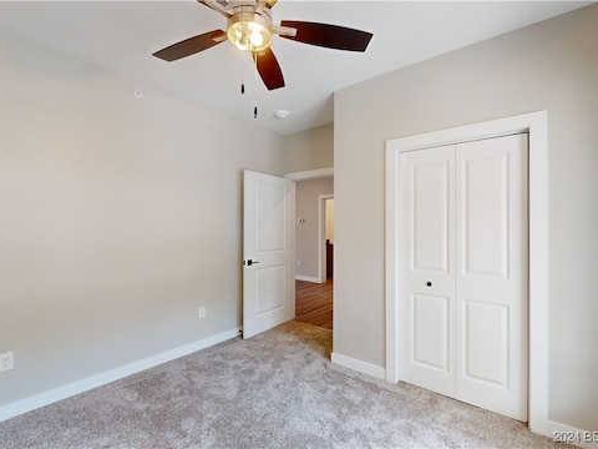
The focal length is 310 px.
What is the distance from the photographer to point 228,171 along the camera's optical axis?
11.7ft

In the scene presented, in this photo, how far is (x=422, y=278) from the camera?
241cm

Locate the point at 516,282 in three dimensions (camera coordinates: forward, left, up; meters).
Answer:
(2.01, -1.44, -0.38)

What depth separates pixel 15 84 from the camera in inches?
84.3

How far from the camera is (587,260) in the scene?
176cm

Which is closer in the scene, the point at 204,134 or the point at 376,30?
the point at 376,30

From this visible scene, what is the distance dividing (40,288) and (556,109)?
3642mm

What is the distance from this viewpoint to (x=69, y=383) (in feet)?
7.76

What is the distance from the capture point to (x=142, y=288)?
2.82 metres

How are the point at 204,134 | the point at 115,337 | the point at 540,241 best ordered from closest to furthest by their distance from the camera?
1. the point at 540,241
2. the point at 115,337
3. the point at 204,134

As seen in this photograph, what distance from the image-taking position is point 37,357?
7.33ft

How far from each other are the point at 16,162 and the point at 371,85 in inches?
107

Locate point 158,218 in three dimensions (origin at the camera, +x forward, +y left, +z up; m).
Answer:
(2.94, 1.32, 0.05)

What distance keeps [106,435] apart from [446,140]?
298cm

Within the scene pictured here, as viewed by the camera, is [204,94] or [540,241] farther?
[204,94]

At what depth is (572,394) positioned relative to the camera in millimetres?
1813

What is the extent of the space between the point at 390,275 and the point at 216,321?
2.02 meters

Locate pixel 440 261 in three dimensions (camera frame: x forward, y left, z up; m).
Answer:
(2.32, -1.08, -0.28)

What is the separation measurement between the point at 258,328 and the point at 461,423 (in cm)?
229

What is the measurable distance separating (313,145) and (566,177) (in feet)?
8.81

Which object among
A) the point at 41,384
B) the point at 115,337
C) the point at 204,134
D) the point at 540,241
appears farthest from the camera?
the point at 204,134

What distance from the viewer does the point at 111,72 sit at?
8.58 feet

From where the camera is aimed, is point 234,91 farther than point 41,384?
Yes
